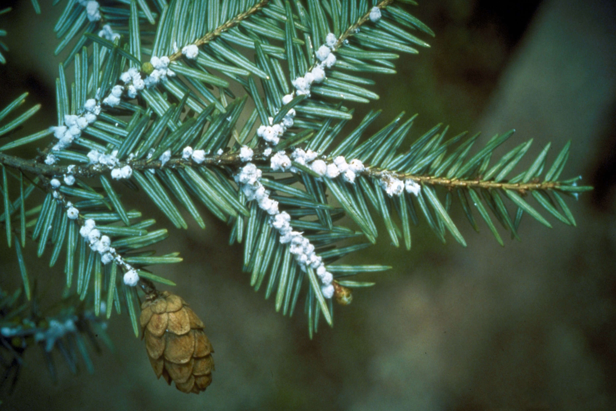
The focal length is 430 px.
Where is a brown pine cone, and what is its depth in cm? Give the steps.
Position in the image: (176, 342)
Edges: (154, 296), (199, 391)
Span in pixels = √((199 - 154)² + (391 - 296)²) = 105 px
True span ≈ 1.9 cm
Depth = focal length × true span / span in pixels = 430 × 1.9 / 105 = 7.8 cm
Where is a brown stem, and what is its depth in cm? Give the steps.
Position in the image: (461, 183)
Edges: (363, 174), (557, 186)
Span in pixels = √((557 - 363)² + (186 - 174)²) = 194 px
True span ≈ 3.5 cm
Depth = focal length × true span / span in pixels = 430 × 3.5 / 194 = 7.8 cm
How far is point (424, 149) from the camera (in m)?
0.08
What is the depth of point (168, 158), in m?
0.07
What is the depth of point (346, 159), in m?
0.08
